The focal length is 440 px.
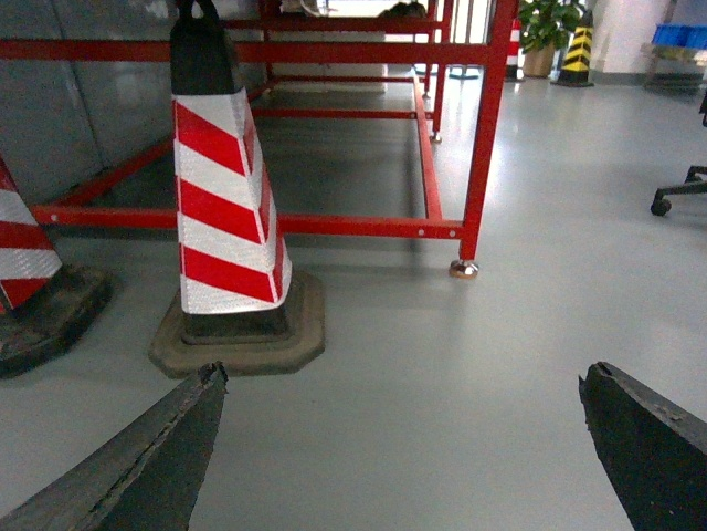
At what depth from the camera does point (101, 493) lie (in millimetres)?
65

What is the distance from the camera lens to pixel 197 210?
0.81m

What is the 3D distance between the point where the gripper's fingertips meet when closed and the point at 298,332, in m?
0.87

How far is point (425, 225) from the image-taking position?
1148 mm

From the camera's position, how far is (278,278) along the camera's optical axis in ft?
3.01

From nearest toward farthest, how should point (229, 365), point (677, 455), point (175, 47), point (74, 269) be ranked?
point (677, 455)
point (175, 47)
point (229, 365)
point (74, 269)

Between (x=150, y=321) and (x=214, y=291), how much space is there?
27.1 cm

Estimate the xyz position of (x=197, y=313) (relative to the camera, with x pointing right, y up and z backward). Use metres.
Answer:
(-0.331, -0.079, -0.892)

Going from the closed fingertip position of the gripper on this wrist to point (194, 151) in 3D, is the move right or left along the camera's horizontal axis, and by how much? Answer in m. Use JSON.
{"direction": "left", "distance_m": 0.297}

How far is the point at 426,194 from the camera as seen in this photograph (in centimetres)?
134.6

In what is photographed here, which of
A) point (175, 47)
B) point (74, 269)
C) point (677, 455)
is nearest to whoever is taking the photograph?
point (677, 455)

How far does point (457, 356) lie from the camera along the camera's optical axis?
938 mm

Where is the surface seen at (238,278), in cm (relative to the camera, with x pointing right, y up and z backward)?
(-24.2, -0.7, -86.8)

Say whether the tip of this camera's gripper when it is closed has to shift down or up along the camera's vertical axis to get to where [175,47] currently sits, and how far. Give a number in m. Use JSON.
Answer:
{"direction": "up", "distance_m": 0.387}

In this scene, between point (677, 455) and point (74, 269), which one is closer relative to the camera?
point (677, 455)

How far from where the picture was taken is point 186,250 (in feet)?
2.74

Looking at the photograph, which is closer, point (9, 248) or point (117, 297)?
point (9, 248)

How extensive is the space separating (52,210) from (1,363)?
20.87 inches

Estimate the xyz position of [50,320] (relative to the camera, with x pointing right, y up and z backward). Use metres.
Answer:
(-0.663, -0.097, -0.937)

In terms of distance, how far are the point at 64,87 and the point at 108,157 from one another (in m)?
0.29

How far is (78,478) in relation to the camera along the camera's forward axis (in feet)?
0.23

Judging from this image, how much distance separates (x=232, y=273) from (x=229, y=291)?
0.04 m

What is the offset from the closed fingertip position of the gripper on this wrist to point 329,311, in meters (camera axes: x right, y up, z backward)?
(-0.085, -0.066, -0.968)

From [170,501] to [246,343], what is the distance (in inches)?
34.16

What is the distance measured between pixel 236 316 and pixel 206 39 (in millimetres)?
505

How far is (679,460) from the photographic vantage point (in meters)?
0.07

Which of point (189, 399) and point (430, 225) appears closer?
point (189, 399)
